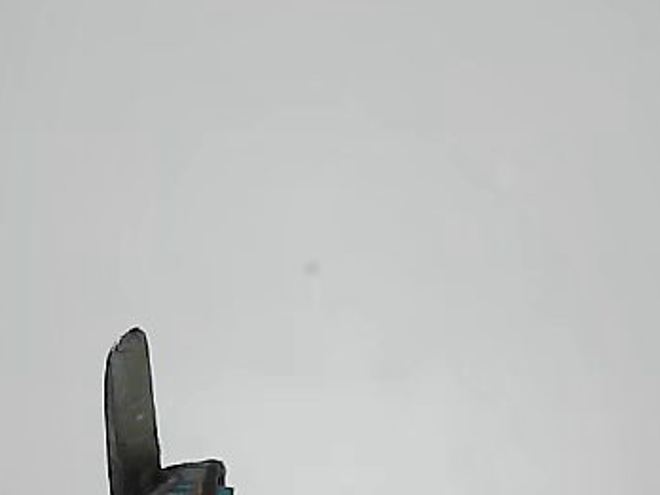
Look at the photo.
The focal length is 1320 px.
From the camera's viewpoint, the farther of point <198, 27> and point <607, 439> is point <198, 27>.
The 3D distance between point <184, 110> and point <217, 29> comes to 2.6 centimetres.
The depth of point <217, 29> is 34.5 centimetres.
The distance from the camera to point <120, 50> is 34.3 centimetres.
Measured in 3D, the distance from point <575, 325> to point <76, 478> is 12.2 centimetres.
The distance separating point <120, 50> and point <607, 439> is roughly 16.2 centimetres.
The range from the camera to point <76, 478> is 29.3 centimetres.
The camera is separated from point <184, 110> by 33.5 centimetres.
